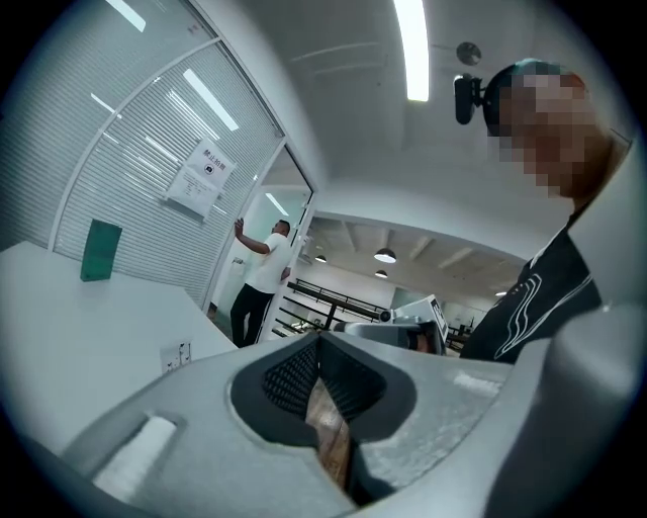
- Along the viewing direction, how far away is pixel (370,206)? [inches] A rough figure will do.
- I'd say 80 inches.
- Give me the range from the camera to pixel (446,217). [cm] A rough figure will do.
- It's about 166 centimetres away.
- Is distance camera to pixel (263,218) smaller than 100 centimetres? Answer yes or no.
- No.
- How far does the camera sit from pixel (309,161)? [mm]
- Around 1816 millimetres.
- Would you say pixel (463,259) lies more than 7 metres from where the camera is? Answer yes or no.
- No.
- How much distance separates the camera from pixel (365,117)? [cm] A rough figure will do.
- Close to 179 centimetres.
